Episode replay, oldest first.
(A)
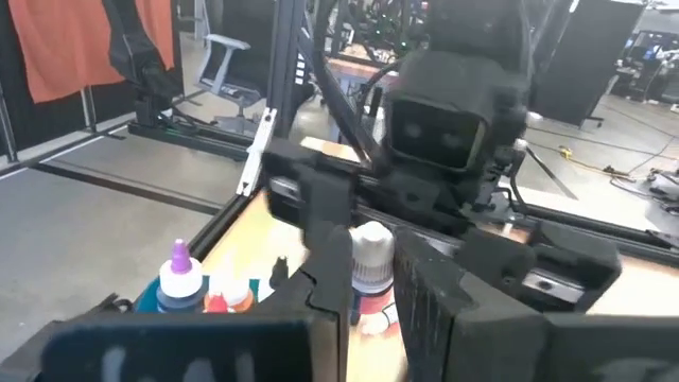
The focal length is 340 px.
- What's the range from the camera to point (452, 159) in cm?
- approx. 17.9 cm
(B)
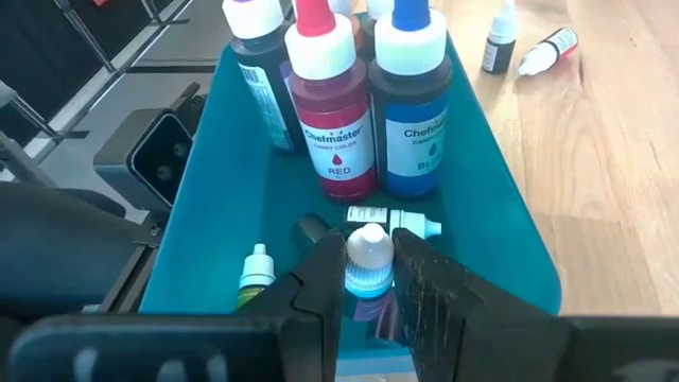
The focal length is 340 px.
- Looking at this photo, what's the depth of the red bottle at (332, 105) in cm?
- approx. 14.3 cm
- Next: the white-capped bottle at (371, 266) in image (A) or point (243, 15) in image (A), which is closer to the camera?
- the white-capped bottle at (371, 266) in image (A)
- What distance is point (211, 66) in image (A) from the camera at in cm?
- approx. 248.2 cm
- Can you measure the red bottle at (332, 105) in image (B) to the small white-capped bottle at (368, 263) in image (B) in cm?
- approx. 7.3 cm
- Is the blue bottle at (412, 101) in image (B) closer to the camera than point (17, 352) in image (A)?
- yep
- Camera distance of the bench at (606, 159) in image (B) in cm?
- approx. 19.2 cm
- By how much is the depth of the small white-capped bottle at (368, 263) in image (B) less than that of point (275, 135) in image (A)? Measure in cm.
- 48.6 cm
